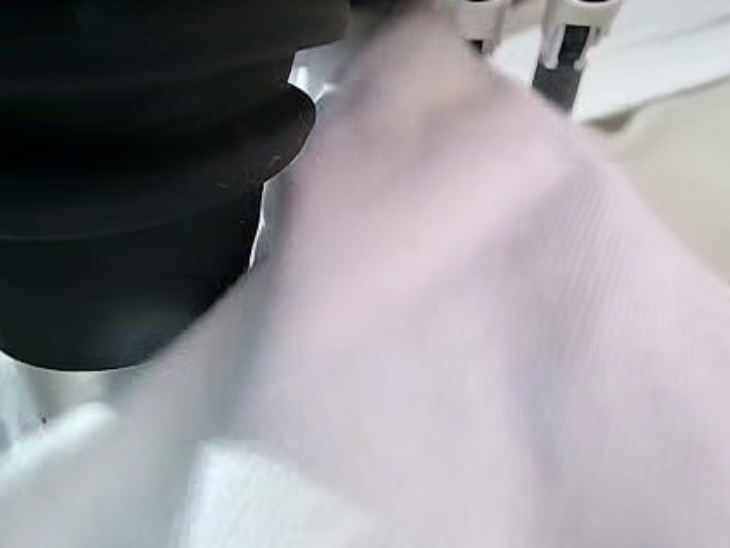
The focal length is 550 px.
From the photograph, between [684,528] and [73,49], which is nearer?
[73,49]

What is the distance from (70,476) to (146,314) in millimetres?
22

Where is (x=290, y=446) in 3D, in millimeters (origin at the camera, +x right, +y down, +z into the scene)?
(-10, 24, 77)

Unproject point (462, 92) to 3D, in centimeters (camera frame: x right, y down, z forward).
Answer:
(1.8, -3.4, 10.3)

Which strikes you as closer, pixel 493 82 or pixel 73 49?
pixel 73 49

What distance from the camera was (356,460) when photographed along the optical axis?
0.277 ft

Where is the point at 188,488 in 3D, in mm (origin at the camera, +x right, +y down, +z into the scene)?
(-22, 26, 69)

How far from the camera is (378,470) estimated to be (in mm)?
86

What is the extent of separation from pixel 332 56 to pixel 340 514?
7.4 centimetres

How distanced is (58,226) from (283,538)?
0.173ft

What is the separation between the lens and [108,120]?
0.208ft

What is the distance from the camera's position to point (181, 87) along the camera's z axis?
0.205ft

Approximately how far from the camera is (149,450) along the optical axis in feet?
0.222

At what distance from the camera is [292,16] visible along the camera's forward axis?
0.065 meters

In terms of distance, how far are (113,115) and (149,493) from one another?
4.5 cm

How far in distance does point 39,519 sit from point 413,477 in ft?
0.174

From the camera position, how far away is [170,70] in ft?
0.193

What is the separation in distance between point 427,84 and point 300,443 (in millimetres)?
66

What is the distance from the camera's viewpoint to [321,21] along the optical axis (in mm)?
70

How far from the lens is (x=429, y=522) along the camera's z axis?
0.286 ft
